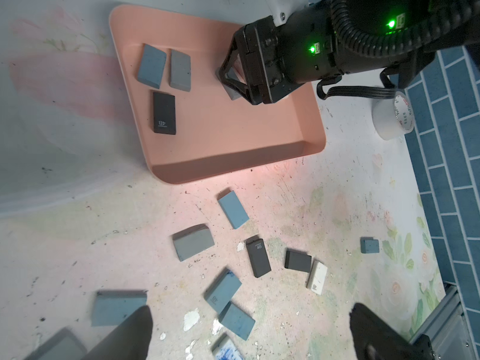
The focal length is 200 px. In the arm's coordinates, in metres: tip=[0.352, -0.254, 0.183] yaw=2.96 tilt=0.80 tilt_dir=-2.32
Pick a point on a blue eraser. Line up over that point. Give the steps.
Blue eraser: pixel (150, 71)
Where the gripper would land: (182, 263)
Offset right in the image ≈ -0.051 m
Offset up in the image ≈ 0.213 m
Image right, in the arm's axes = (cos(yaw), sin(yaw)) = (cos(2.96), sin(2.96)) = (-0.984, 0.181)
Image up, in the arm's axes = (-sin(yaw), cos(yaw)) = (-0.181, -0.984)
Move = offset right × image right + offset up × image up = -0.051 × (-0.984, 0.181) + 0.213 × (-0.181, -0.984) = (0.012, -0.219) m
New position = tip + move = (0.352, -0.254) + (0.012, -0.219) = (0.364, -0.473) m
Length of the move = √(0.012² + (-0.219)²) = 0.219 m
Lined up before moving (within 0.02 m)? 0.219 ≥ 0.02, so no
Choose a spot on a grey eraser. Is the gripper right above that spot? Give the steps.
Grey eraser: pixel (180, 61)
Where the gripper would land: (182, 263)
Offset right in the image ≈ -0.019 m
Offset up in the image ≈ 0.241 m
Image right, in the arm's axes = (cos(yaw), sin(yaw)) = (cos(2.96), sin(2.96)) = (-0.984, 0.181)
Image up, in the arm's axes = (-sin(yaw), cos(yaw)) = (-0.181, -0.984)
Move = offset right × image right + offset up × image up = -0.019 × (-0.984, 0.181) + 0.241 × (-0.181, -0.984) = (-0.025, -0.241) m
New position = tip + move = (0.352, -0.254) + (-0.025, -0.241) = (0.327, -0.495) m
Length of the move = √((-0.025)² + (-0.241)²) = 0.242 m
Lined up (within 0.02 m)? 0.242 ≥ 0.02, so no
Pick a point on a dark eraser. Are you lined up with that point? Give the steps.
Dark eraser: pixel (164, 100)
Where the gripper would land: (182, 263)
Offset right in the image ≈ -0.034 m
Offset up in the image ≈ 0.183 m
Image right, in the arm's axes = (cos(yaw), sin(yaw)) = (cos(2.96), sin(2.96)) = (-0.984, 0.181)
Image up, in the arm's axes = (-sin(yaw), cos(yaw)) = (-0.181, -0.984)
Move = offset right × image right + offset up × image up = -0.034 × (-0.984, 0.181) + 0.183 × (-0.181, -0.984) = (0.000, -0.186) m
New position = tip + move = (0.352, -0.254) + (0.000, -0.186) = (0.352, -0.440) m
Length of the move = √(0.000² + (-0.186)²) = 0.186 m
Lined up (within 0.02 m)? 0.186 ≥ 0.02, so no
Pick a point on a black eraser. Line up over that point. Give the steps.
Black eraser: pixel (298, 260)
Where the gripper would land: (182, 263)
Offset right in the image ≈ 0.172 m
Offset up in the image ≈ -0.007 m
Image right, in the arm's axes = (cos(yaw), sin(yaw)) = (cos(2.96), sin(2.96)) = (-0.984, 0.181)
Image up, in the arm's axes = (-sin(yaw), cos(yaw)) = (-0.181, -0.984)
Move = offset right × image right + offset up × image up = 0.172 × (-0.984, 0.181) + (-0.007) × (-0.181, -0.984) = (-0.168, 0.038) m
New position = tip + move = (0.352, -0.254) + (-0.168, 0.038) = (0.184, -0.216) m
Length of the move = √((-0.168)² + 0.038²) = 0.172 m
Lined up before moving (within 0.02 m)? 0.172 ≥ 0.02, so no
